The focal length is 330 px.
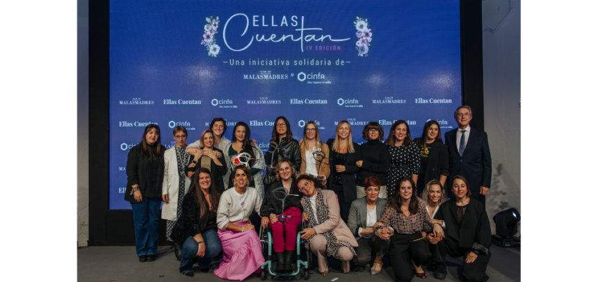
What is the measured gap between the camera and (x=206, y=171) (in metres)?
3.43

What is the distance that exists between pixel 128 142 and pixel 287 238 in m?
2.86

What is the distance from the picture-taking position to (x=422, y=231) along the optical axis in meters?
3.36

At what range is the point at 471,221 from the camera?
3.28m

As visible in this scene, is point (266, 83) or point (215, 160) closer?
point (215, 160)

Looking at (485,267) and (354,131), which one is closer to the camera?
(485,267)

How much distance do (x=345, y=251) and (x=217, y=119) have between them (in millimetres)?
2151

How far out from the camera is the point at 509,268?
356 cm

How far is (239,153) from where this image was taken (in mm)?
3824

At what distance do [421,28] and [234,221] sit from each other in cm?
370

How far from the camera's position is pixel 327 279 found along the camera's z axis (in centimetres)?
326

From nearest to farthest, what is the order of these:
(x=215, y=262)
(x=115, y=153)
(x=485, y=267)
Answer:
(x=485, y=267) → (x=215, y=262) → (x=115, y=153)

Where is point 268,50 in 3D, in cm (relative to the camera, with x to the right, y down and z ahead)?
(-45, -131, 474)

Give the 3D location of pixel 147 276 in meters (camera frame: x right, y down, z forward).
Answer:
(-1.57, 1.41, 3.41)

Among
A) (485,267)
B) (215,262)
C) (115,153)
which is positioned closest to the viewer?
(485,267)

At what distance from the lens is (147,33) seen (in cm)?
471

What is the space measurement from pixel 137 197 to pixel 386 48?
3.83 m

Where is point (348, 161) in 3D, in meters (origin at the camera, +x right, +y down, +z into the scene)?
(0.57, 0.23, 3.76)

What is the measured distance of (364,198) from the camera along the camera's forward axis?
3.53 meters

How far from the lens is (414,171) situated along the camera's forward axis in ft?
12.3

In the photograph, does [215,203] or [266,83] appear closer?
[215,203]

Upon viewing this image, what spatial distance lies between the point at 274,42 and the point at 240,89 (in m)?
0.84

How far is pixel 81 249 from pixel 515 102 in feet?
20.9
